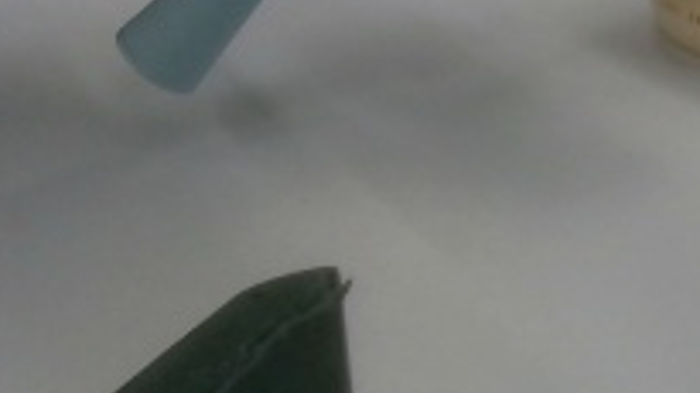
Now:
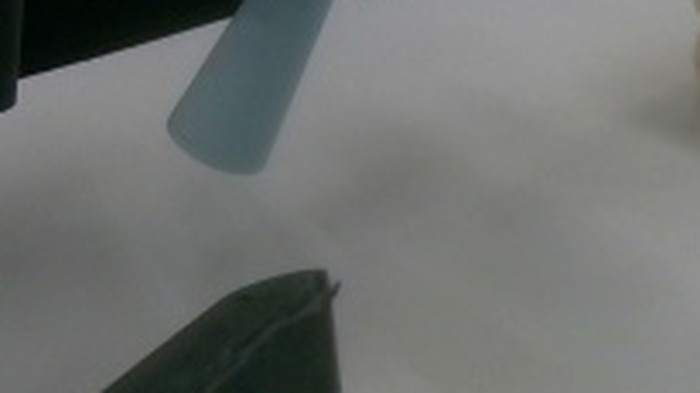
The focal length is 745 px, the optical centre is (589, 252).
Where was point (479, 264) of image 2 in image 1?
[429, 166]
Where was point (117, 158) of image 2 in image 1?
[82, 58]
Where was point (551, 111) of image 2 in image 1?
[511, 33]
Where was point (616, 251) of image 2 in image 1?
[559, 159]
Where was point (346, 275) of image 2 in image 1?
[302, 170]
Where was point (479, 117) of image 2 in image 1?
[441, 36]
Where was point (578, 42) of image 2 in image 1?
out of view
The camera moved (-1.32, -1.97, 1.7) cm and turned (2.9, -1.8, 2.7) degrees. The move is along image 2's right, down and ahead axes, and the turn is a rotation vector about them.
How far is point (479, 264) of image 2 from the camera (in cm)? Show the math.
Match in image 1: (429, 166)
Lens distortion: small
Corrected for the turn = (429, 166) rotated by (-2.9, 1.8, -2.7) degrees = (451, 211)
Shift in y = 211 - 264 = -53 px
Pixels from centre = 211 - 252 = -41 px
Depth = (focal length × move down - pixels from centre × move ahead) / shift = (745 × (-1.97) - (-41) × 1.7) / (-53) = (-1467.65 - (-69.7)) / (-53) = -1397.95 / (-53) = 26.4 cm
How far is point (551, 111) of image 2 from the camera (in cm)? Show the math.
Match in image 1: (511, 33)
Lens distortion: small
Corrected for the turn = (511, 33) rotated by (-2.9, 1.8, -2.7) degrees = (526, 77)
Shift in y = 77 - 111 = -34 px
Pixels from centre = 77 - 252 = -175 px
Depth = (focal length × move down - pixels from centre × move ahead) / shift = (745 × (-1.97) - (-175) × 1.7) / (-34) = (-1467.65 - (-297.5)) / (-34) = -1170.15 / (-34) = 34.4 cm
